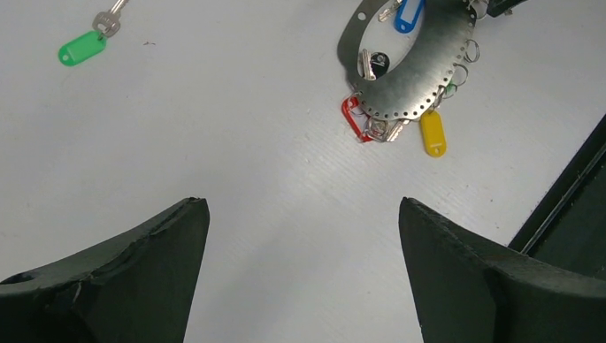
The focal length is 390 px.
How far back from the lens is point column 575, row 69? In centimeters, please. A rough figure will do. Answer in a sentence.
Seen from the camera, point column 575, row 69 lies at a depth of 39 centimeters.

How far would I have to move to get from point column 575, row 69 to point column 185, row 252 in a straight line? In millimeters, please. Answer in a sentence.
The estimated distance from point column 185, row 252 to point column 575, row 69 is 442 millimeters.

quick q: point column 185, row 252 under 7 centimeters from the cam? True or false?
False

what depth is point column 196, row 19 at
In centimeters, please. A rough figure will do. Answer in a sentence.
The estimated depth of point column 196, row 19 from the camera is 38 centimeters.

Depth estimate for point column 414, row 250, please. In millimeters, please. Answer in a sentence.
The camera sees point column 414, row 250 at a depth of 128 millimeters.

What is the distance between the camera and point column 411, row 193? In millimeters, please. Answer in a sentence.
Seen from the camera, point column 411, row 193 lies at a depth of 384 millimeters.

